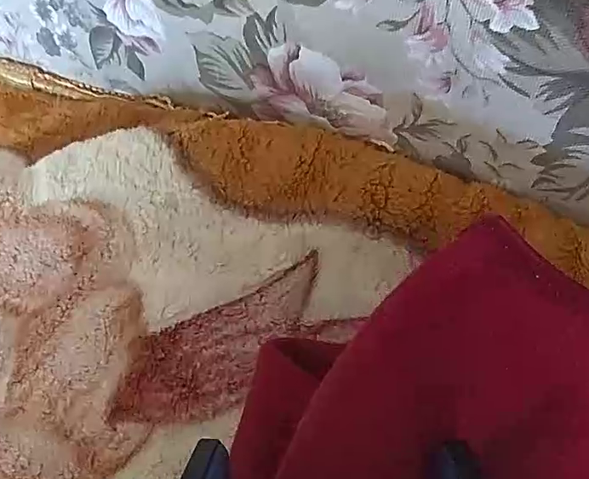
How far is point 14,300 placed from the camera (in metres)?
0.20

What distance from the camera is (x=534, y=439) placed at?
0.343 ft

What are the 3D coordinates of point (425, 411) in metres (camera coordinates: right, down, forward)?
(0.030, 0.038, 0.112)

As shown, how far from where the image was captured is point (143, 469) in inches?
6.06

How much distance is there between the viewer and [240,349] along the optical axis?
171mm

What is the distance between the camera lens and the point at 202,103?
0.806 feet

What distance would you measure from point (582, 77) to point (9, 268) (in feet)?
0.76

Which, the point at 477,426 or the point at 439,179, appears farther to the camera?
the point at 439,179

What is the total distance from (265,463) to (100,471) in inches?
2.82

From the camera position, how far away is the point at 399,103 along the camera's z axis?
0.19m

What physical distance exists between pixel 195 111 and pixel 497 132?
0.14m

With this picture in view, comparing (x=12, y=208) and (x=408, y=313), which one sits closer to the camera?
(x=408, y=313)

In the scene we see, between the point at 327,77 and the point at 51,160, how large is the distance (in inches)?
4.90

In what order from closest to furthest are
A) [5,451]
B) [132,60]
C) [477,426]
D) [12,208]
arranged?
[477,426], [5,451], [12,208], [132,60]

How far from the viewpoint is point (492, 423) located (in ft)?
0.36

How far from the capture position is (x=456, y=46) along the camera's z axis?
0.15m

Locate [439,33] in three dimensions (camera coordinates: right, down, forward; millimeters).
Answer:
(45, -67, 155)

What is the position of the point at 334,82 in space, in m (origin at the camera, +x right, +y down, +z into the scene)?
(0.015, -0.060, 0.194)

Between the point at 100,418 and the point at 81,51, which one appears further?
the point at 81,51

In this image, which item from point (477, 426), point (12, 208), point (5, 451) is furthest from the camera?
point (12, 208)

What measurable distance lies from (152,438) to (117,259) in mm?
74

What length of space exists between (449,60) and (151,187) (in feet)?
0.40

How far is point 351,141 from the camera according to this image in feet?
0.67
